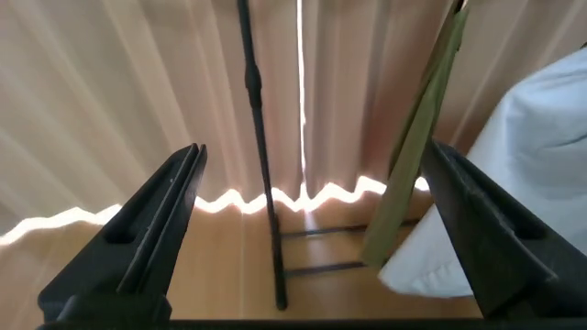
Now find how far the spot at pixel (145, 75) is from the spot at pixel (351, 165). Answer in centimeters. ~81.6 centimeters
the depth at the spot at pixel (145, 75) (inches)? ~34.1 inches
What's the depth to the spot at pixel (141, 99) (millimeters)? ~936 millimeters
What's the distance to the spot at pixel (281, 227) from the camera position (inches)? ~51.8 inches
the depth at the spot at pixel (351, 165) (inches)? ~48.8 inches
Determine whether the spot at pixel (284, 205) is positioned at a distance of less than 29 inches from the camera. No
